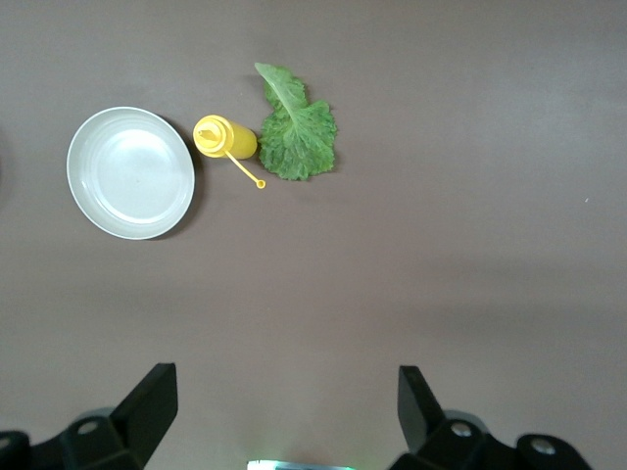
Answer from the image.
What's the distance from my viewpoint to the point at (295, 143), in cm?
55.1 centimeters.
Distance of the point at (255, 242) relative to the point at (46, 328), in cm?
40.8 centimeters.
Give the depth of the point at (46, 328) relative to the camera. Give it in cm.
65.6 centimeters.
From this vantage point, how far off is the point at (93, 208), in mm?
590 millimeters.
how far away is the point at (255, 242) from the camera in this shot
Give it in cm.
60.2 centimeters.
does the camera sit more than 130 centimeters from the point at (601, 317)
No.
